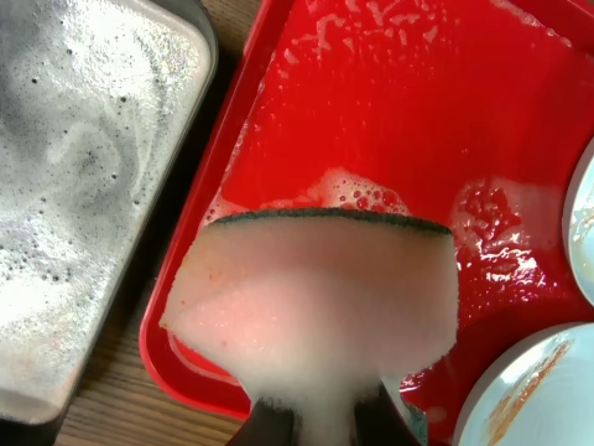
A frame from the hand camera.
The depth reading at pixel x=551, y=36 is 214 mm.
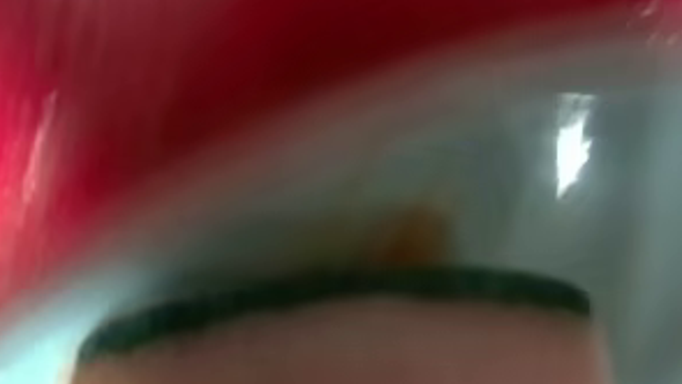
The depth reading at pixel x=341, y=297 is 86 mm.
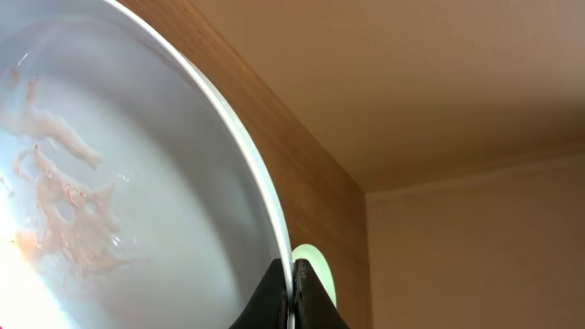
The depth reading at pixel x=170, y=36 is 383 mm.
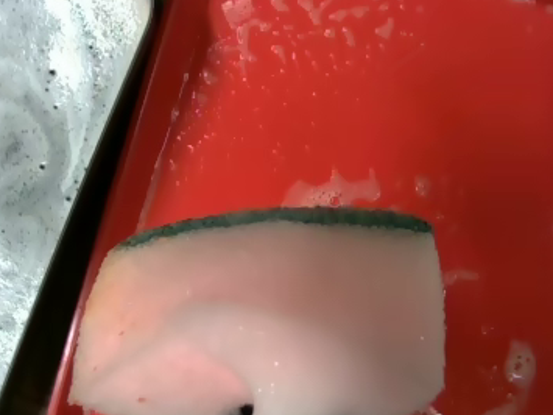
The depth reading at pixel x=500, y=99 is 219 mm.
